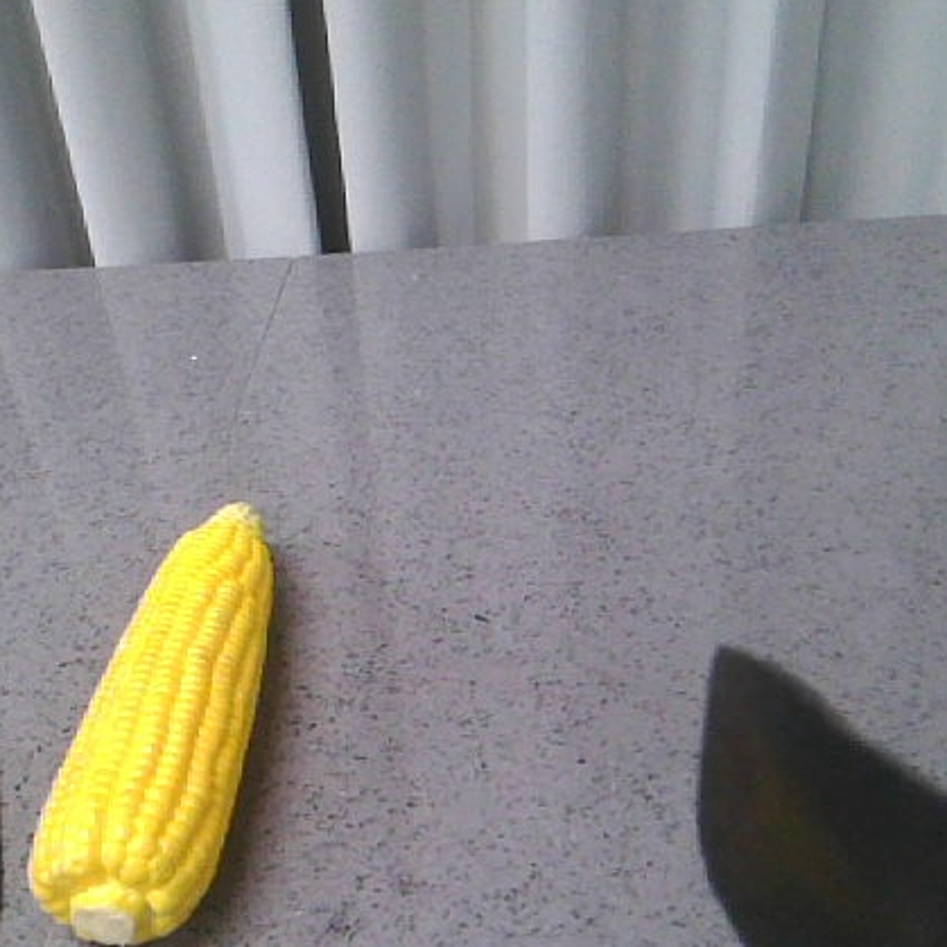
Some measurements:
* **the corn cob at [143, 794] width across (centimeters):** 5
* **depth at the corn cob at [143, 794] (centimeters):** 30
